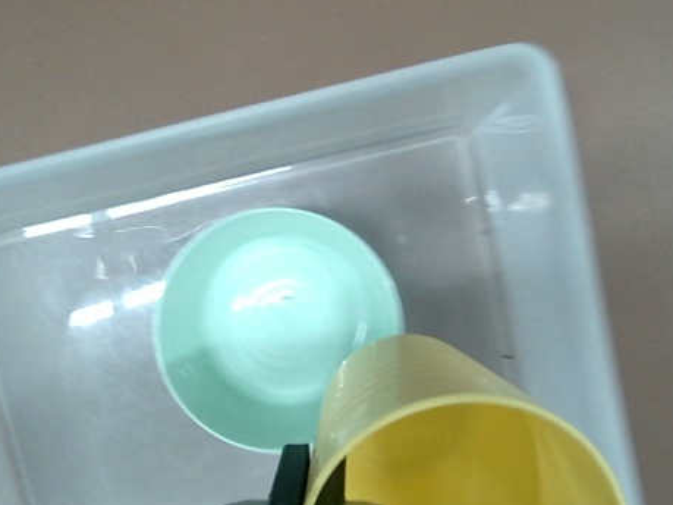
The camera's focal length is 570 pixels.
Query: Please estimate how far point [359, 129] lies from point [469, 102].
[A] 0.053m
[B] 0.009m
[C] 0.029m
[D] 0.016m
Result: [A]
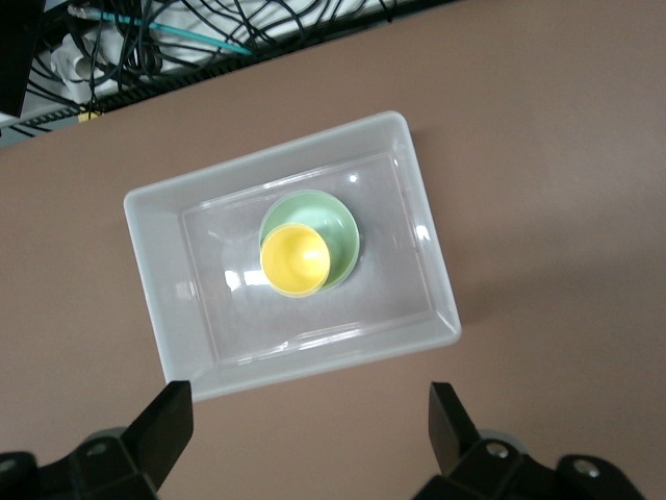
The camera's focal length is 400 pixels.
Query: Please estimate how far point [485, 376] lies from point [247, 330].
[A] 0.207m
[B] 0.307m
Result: [B]
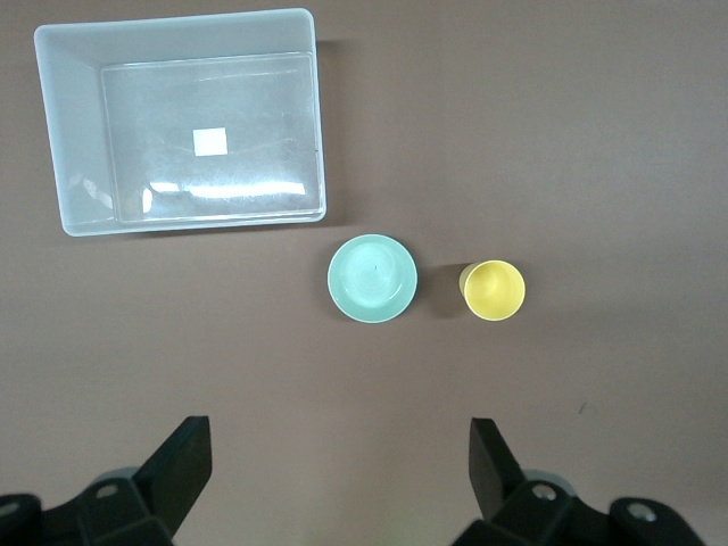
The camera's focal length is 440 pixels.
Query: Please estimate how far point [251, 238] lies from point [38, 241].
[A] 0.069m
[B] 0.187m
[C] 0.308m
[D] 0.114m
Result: [C]
